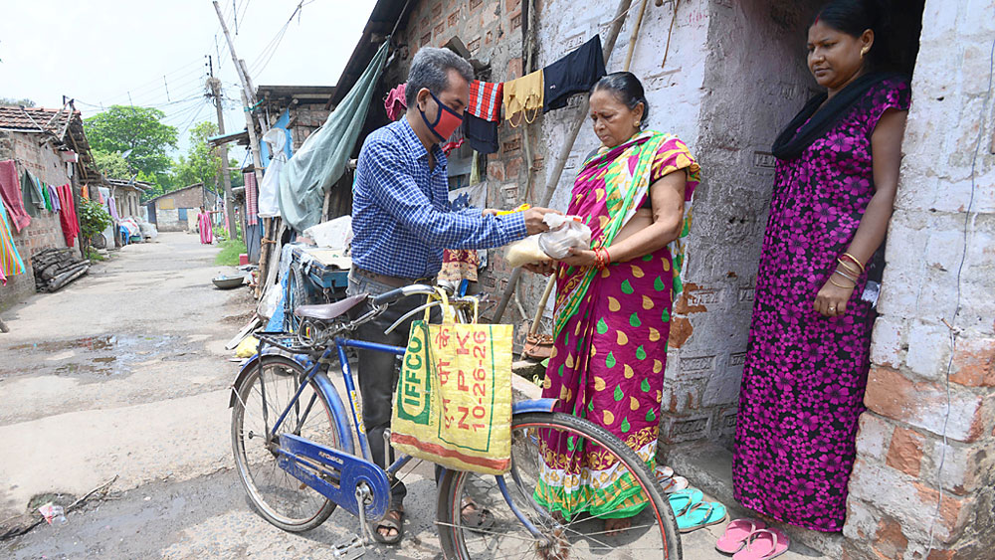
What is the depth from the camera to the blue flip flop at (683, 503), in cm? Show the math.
Opposite edges: (670, 506), (703, 493)
True span across the view ≈ 16.2 cm
Span in pixels = √((703 − 670)² + (506 − 493)²) = 35 px
Focal length ≈ 500 px
Distance = focal length × true span ÷ span in pixels = 500 × 16.2 ÷ 35 = 231.4 cm
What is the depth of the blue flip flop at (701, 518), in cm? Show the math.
Opposite edges: (676, 522), (726, 508)
True span across the view ≈ 23.1 cm
Span in pixels = √((726 − 676)² + (522 − 508)²) = 52 px
Distance = focal length × true span ÷ span in pixels = 500 × 23.1 ÷ 52 = 222.1 cm
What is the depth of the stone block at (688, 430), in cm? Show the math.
Opposite edges: (660, 429), (709, 428)
True span across the view ≈ 26.0 cm
Span in pixels = √((709 − 660)² + (429 − 428)²) = 49 px
Distance = focal length × true span ÷ span in pixels = 500 × 26.0 ÷ 49 = 265.3 cm
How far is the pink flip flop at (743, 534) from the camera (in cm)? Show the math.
Opposite edges: (719, 551), (754, 519)
True span across the view ≈ 20.3 cm
Span in pixels = √((754 − 719)² + (551 − 519)²) = 47 px
Distance = focal length × true span ÷ span in pixels = 500 × 20.3 ÷ 47 = 216.0 cm
